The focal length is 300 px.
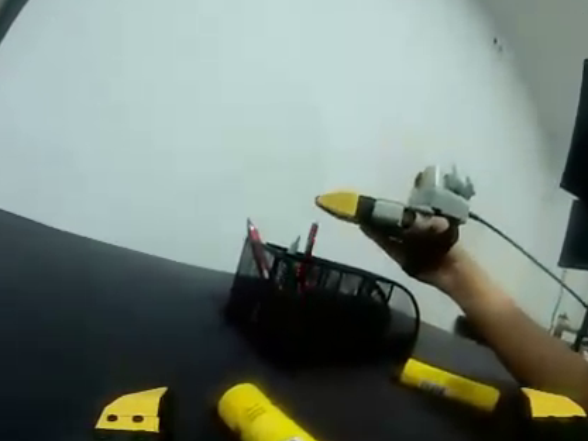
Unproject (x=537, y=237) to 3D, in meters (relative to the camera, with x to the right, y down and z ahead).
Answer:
(1.707, 0.057, 1.601)

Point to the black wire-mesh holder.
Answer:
(320,302)

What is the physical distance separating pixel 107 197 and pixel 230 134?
287 mm

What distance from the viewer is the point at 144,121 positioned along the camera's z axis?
1.719 feet

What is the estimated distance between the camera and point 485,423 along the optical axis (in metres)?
0.190

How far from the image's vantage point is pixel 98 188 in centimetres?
49.6

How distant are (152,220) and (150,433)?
55.5cm

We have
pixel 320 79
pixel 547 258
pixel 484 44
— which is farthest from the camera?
pixel 547 258

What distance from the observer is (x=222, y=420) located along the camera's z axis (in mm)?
143

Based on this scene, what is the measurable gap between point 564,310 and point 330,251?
2130 millimetres

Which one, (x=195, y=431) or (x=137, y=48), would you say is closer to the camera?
(x=195, y=431)

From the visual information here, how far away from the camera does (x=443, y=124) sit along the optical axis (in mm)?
962

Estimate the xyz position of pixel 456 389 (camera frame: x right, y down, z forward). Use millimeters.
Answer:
(161, 169, 234)

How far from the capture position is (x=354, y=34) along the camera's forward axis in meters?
0.733

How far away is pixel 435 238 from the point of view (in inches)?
12.47

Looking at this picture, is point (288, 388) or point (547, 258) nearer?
point (288, 388)

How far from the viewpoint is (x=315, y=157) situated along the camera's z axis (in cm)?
73.2

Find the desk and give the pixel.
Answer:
(24,333)

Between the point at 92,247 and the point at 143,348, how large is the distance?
1.136 ft
